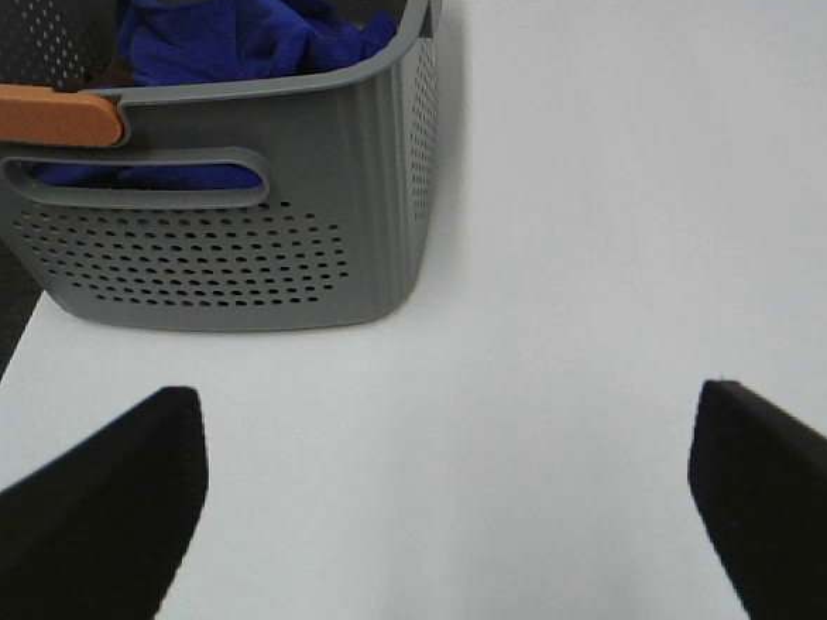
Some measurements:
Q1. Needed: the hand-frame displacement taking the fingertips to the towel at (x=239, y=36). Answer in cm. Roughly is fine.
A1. left 13, up 4, forward 36

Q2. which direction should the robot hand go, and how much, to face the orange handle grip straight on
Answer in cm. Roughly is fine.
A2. left 15, up 2

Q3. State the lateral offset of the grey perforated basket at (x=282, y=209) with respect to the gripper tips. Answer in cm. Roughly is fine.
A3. left 8

